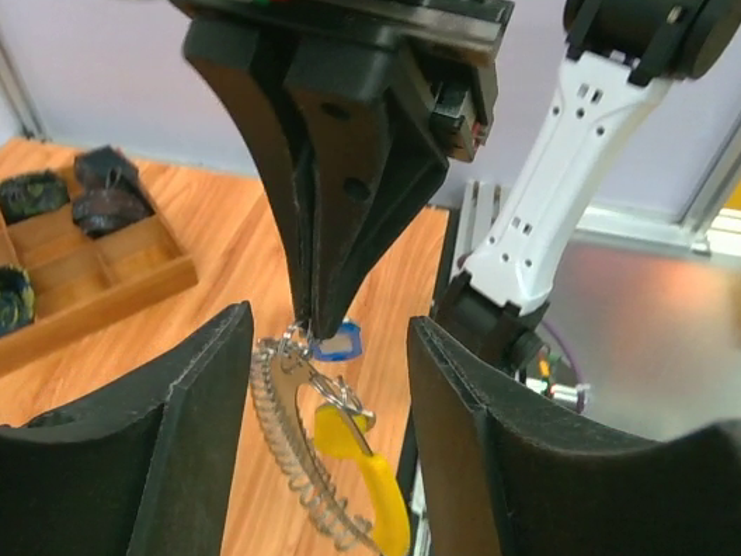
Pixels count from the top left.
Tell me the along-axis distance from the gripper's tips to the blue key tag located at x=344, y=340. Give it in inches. Close to 1.3in.
